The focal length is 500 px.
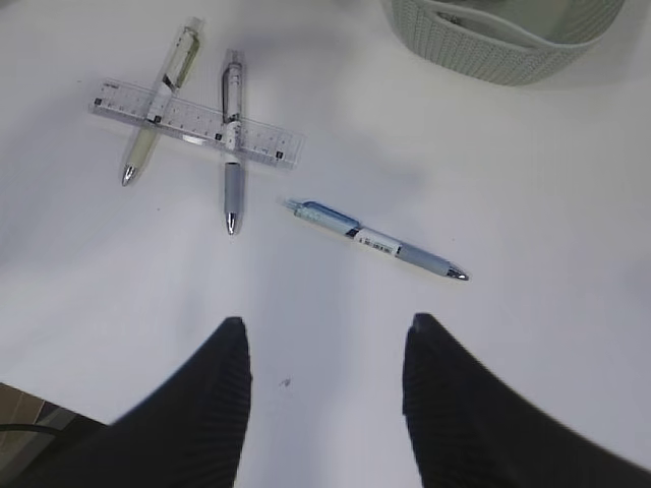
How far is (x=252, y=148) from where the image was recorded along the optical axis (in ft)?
1.28

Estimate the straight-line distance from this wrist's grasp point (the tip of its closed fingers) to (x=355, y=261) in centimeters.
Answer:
25.8

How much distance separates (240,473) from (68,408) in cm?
13.6

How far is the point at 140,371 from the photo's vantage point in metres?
0.37

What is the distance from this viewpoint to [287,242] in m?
0.38

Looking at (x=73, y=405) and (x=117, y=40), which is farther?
(x=117, y=40)

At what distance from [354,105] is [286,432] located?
253 mm

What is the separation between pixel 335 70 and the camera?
405 mm

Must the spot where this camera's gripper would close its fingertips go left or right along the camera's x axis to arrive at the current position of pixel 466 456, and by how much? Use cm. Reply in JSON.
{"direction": "right", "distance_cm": 2.2}

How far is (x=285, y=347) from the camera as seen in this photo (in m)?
0.37

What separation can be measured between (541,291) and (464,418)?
324mm

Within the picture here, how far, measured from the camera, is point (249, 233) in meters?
0.39

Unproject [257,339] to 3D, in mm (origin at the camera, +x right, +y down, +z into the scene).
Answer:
(-52, 85, 371)

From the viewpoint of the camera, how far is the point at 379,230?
382 mm

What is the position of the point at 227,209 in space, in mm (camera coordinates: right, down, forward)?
(-76, -11, 380)

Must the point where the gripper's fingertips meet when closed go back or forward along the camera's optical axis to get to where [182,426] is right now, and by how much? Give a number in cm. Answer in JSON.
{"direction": "back", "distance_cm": 4.7}

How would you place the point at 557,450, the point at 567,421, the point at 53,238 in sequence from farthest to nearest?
the point at 53,238 → the point at 567,421 → the point at 557,450

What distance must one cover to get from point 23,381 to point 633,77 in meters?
0.52

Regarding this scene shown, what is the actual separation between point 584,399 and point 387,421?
0.14 meters

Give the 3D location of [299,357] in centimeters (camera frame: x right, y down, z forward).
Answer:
(-2.1, 9.8, 36.8)

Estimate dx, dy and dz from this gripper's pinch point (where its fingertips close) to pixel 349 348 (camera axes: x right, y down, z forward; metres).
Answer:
(0.017, 0.066, 0.247)

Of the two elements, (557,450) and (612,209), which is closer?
(557,450)

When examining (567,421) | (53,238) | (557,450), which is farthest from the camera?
(53,238)

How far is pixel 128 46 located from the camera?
414 millimetres

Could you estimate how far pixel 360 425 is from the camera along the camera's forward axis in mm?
359

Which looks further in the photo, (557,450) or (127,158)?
(127,158)

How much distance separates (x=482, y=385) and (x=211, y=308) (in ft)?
1.03
